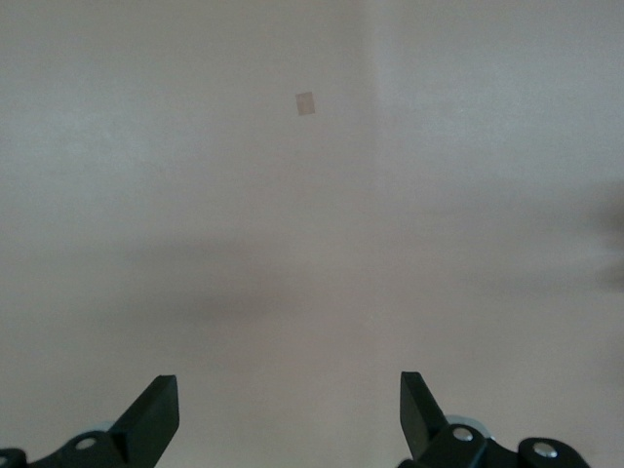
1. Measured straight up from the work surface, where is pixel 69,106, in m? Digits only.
0.000
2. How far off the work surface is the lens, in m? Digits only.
0.550
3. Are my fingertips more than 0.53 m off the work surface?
no
